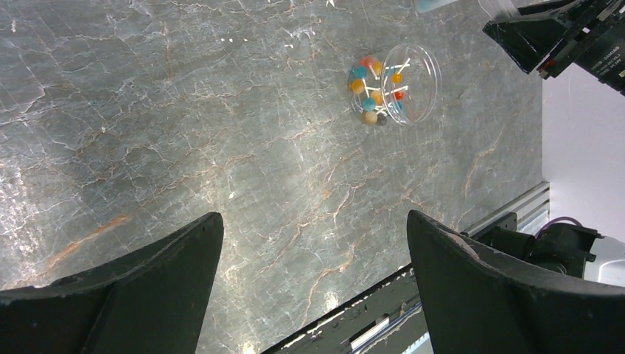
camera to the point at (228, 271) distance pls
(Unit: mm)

282 mm

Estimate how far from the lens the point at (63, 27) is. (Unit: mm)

201 mm

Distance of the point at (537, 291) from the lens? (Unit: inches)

2.4 in

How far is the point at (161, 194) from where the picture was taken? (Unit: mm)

244 mm

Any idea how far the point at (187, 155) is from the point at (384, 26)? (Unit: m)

0.273 m

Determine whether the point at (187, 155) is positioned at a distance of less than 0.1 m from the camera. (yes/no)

no

